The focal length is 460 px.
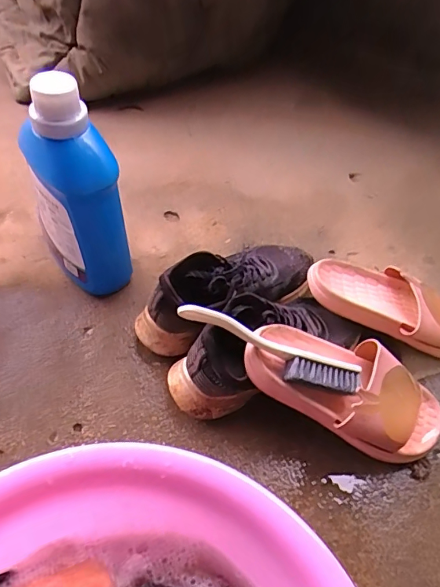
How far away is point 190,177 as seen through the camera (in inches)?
32.21

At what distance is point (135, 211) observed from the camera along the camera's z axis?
731mm

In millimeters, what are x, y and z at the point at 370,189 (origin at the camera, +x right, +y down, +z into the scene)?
(276, -190, 844)

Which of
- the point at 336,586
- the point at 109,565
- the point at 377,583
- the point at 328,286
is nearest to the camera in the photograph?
the point at 336,586

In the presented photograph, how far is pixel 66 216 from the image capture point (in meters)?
0.539

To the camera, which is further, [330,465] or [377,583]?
[330,465]

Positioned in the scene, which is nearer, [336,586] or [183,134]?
[336,586]

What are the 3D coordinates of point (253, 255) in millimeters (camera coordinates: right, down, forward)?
(47, -54, 649)

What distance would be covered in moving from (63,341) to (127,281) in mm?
119

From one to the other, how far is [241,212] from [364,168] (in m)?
0.293

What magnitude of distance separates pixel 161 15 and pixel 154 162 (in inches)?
12.09

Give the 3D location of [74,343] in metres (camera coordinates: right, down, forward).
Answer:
(-0.186, 0.064, 0.588)

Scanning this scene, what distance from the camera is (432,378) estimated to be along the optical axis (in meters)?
0.587

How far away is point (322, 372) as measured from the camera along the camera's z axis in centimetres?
46.8

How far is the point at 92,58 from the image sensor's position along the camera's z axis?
87.9 centimetres

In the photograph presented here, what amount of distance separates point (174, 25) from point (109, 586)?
93.5 centimetres

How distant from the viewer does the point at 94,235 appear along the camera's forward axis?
1.841 ft

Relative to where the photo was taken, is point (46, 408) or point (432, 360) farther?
point (432, 360)

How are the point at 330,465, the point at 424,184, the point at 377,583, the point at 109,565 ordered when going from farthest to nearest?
the point at 424,184 > the point at 330,465 > the point at 377,583 > the point at 109,565

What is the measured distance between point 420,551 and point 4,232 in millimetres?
679

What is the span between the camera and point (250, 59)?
1.024 m

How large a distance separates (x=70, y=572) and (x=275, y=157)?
0.722 metres

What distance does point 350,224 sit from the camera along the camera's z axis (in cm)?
76.5
